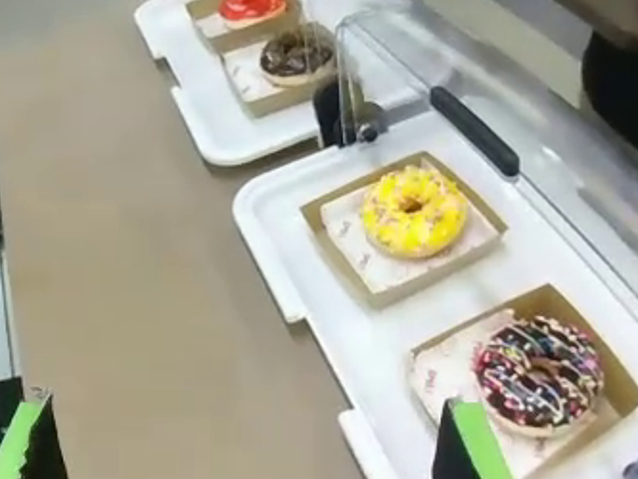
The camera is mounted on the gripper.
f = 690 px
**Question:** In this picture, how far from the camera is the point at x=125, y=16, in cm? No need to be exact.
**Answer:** It's roughly 104 cm from the lens.

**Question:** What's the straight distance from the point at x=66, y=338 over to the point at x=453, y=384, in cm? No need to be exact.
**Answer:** Somewhere around 35 cm.

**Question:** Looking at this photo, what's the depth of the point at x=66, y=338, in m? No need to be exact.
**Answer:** Its depth is about 0.61 m.

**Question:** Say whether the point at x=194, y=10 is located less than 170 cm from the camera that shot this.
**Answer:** yes

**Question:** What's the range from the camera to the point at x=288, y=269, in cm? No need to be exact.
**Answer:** Approximately 62 cm.

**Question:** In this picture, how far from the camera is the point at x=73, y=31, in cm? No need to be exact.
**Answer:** 103 cm or so.

